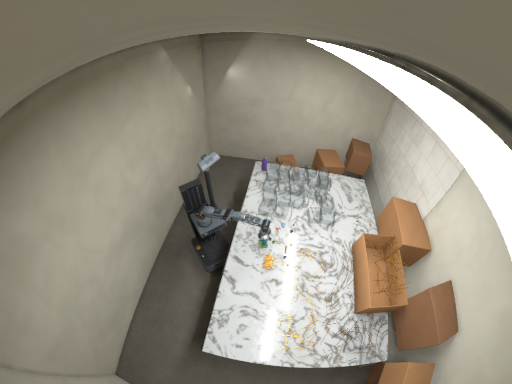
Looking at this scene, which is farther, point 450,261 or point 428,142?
point 428,142

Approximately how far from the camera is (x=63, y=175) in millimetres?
948

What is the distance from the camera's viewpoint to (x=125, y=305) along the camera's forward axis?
5.737 feet

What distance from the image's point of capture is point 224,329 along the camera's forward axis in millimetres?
1370

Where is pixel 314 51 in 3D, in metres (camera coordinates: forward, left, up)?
(2.360, -0.910, 2.186)

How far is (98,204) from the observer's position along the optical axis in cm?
138.1

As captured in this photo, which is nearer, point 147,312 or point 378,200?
point 147,312

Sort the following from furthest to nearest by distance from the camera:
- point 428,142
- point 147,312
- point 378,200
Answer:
point 378,200 → point 147,312 → point 428,142

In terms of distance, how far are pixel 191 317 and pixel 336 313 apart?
1729mm

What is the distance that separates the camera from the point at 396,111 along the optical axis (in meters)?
2.49

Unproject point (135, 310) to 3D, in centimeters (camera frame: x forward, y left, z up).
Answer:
(193.6, 164.9, -162.2)

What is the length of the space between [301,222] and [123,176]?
205.0cm

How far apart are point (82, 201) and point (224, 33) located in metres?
3.04

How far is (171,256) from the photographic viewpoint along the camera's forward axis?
8.446ft

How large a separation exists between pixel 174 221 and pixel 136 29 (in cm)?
323.9

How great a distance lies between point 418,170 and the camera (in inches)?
75.94

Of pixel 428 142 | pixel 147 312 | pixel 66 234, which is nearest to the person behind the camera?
pixel 66 234

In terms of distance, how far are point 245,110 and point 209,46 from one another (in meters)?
1.38

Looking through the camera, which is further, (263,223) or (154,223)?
(154,223)

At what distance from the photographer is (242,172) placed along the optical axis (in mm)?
3880

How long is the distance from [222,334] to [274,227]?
4.118ft

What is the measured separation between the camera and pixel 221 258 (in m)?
2.37

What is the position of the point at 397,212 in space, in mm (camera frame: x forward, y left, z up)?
(1815, -1638, -237)
